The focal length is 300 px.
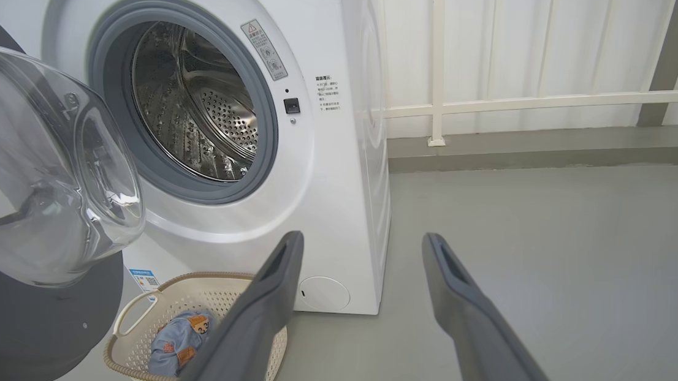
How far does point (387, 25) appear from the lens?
3.499ft

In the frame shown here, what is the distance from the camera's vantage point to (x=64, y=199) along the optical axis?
0.32 metres

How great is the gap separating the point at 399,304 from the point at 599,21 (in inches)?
45.73

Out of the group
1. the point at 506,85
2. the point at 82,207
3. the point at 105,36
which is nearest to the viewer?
the point at 82,207

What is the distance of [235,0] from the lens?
14.89 inches

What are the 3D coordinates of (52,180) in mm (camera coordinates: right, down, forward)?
(-295, -10, 313)

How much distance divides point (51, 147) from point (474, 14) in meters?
1.20

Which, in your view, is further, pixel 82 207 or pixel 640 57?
pixel 640 57

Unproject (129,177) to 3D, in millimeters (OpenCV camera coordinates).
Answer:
(-273, -16, 399)

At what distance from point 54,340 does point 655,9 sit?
5.393ft

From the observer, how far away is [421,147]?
1.20 metres

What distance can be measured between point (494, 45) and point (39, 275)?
1275 mm

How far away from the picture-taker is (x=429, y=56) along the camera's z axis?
110.6cm

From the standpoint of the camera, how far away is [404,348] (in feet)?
1.79

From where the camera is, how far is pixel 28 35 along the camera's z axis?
0.45 meters

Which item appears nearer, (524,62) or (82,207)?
(82,207)

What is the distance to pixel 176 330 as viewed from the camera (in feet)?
1.85

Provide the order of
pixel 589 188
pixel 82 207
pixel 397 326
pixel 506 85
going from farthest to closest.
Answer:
pixel 506 85, pixel 589 188, pixel 397 326, pixel 82 207

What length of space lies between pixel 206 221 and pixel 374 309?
1.201 ft

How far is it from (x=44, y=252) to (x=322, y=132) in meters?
0.33

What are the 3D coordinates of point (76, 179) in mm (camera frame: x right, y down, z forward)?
(-286, -12, 332)

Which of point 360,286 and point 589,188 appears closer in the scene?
point 360,286

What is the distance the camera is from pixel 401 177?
3.813 feet
